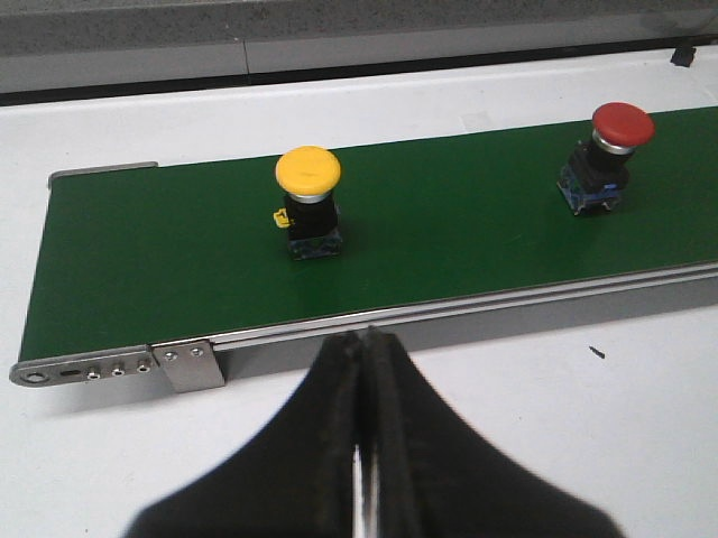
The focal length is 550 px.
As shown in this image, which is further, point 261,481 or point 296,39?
point 296,39

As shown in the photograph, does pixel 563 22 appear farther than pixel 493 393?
Yes

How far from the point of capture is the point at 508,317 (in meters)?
0.435

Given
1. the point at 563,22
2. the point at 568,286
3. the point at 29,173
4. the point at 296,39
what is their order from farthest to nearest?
the point at 563,22 > the point at 296,39 > the point at 29,173 > the point at 568,286

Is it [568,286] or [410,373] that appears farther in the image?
[568,286]

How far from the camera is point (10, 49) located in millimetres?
506

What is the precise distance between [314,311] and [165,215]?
13.3 cm

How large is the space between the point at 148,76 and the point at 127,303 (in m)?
0.306

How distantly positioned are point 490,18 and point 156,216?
1.302 ft

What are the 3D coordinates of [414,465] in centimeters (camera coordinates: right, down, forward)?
(0.6, 2.5, 6.4)

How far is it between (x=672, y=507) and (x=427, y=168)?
281 mm

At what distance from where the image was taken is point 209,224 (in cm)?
39.0

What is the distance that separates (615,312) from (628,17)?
0.356m

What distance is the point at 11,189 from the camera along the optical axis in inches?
19.33

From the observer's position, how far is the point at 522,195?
41.4 cm

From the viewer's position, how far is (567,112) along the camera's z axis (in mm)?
582

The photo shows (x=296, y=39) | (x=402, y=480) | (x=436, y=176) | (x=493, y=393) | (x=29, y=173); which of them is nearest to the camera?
(x=402, y=480)

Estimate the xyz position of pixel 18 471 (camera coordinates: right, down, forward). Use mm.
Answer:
(-218, 144, 356)

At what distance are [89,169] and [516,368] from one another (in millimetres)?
349

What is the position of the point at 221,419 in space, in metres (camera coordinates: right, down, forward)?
(-0.095, 0.119, 0.381)

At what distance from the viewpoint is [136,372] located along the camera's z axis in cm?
34.5

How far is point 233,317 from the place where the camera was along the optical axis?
13.59 inches

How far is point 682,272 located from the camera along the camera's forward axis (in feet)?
1.260
